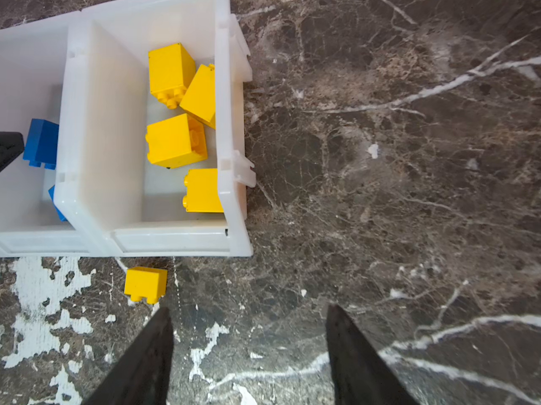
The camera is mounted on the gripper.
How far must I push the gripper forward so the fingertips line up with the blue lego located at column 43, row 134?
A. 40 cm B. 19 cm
B.
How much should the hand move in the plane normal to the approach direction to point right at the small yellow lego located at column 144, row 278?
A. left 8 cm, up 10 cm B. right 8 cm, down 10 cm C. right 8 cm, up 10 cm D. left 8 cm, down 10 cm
D.
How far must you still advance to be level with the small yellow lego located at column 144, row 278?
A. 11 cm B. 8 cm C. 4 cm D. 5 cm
A.
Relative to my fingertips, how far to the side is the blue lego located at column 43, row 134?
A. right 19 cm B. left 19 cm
B.
